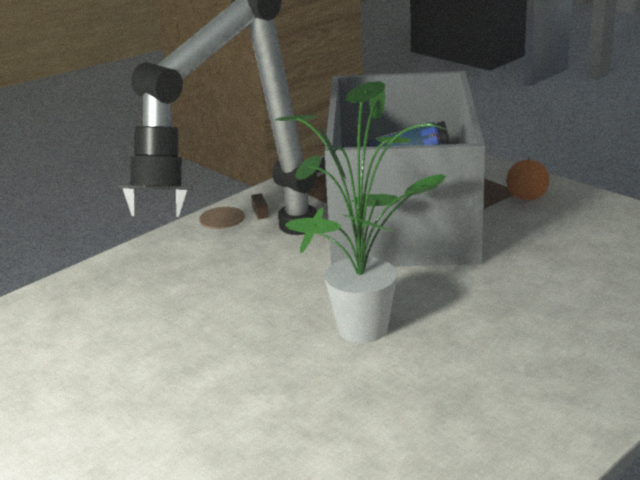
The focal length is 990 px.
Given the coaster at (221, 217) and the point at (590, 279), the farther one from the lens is the coaster at (221, 217).
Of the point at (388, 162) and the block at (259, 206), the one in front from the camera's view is the point at (388, 162).
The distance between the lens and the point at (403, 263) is 1.71 m.
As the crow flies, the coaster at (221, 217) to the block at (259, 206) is 0.08 m.
